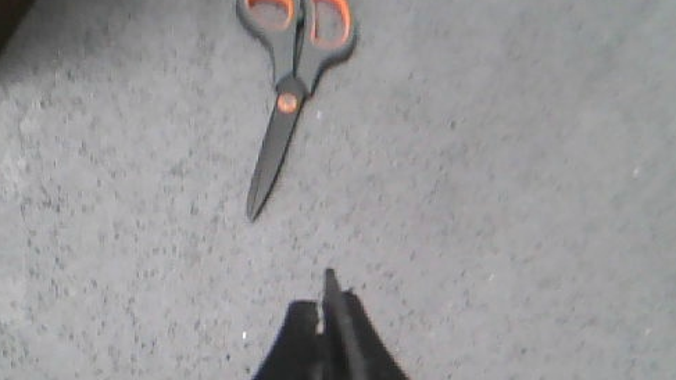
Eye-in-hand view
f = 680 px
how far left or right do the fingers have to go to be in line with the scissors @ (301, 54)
Left by 13mm.
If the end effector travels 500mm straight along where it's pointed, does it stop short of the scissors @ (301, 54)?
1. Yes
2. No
2.
